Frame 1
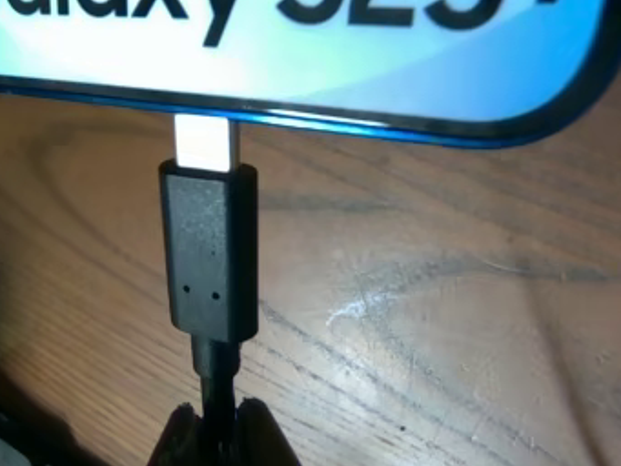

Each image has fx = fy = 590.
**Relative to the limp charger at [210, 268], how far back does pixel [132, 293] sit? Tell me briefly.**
Estimated 0.236 metres.

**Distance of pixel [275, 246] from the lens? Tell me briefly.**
About 0.278 metres.

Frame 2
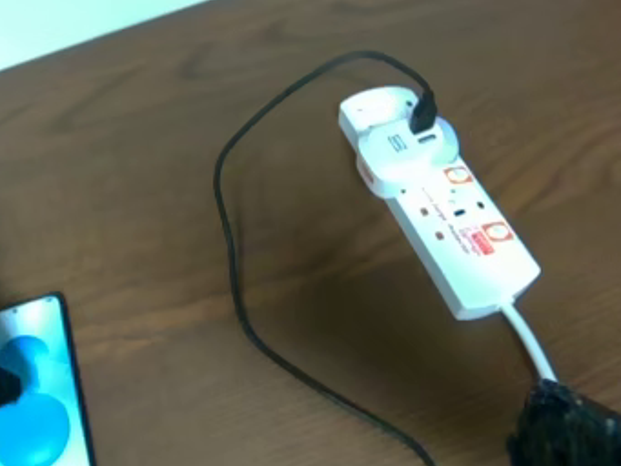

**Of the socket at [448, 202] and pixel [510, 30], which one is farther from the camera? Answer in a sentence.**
Pixel [510, 30] is more distant.

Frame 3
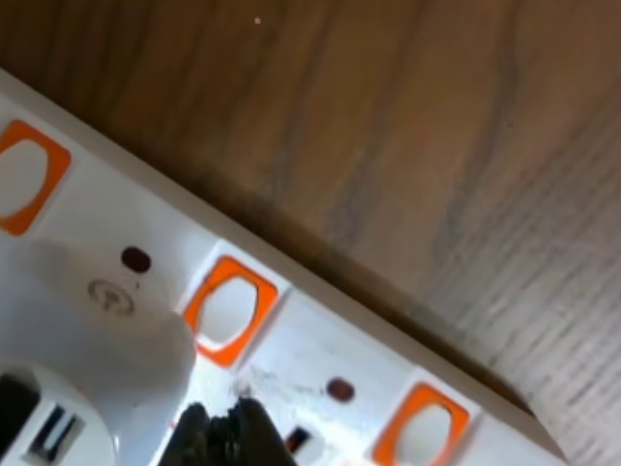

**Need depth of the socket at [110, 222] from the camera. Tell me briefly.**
0.128 metres, roughly.

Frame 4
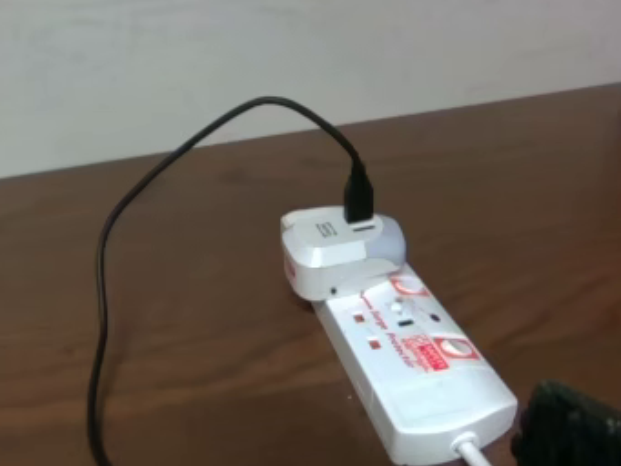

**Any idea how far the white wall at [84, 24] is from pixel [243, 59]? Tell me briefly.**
About 0.156 metres.

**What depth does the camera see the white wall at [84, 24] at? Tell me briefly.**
Around 0.521 metres.

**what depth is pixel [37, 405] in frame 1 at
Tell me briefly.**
About 0.350 metres.

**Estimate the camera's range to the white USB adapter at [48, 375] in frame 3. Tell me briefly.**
About 0.098 metres from the camera.

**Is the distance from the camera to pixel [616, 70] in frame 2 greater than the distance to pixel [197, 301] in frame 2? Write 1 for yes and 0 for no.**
1

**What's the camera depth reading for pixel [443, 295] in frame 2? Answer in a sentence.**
I'd estimate 0.452 metres.

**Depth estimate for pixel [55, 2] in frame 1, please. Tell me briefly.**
Somewhere near 0.061 metres.

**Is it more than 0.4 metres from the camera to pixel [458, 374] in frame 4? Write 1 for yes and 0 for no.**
0

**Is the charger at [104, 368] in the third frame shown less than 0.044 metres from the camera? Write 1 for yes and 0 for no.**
0

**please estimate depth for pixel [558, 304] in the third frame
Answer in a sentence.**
The depth is 0.163 metres.

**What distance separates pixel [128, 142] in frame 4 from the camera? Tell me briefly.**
Estimated at 0.589 metres.

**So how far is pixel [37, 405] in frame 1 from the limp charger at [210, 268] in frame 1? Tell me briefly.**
approx 0.334 metres

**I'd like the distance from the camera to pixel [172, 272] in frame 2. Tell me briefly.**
Somewhere near 0.464 metres.

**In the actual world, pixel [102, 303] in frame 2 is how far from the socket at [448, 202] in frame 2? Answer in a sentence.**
The distance is about 0.277 metres.

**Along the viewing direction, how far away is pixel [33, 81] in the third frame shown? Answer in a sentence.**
It's 0.139 metres away.

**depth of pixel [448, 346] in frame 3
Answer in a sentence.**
I'd estimate 0.166 metres.

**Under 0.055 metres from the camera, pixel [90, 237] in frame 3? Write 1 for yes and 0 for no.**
0

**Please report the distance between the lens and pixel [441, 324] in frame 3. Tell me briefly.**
Somewhere near 0.164 metres.

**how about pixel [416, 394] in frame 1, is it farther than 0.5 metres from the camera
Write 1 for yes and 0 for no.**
0

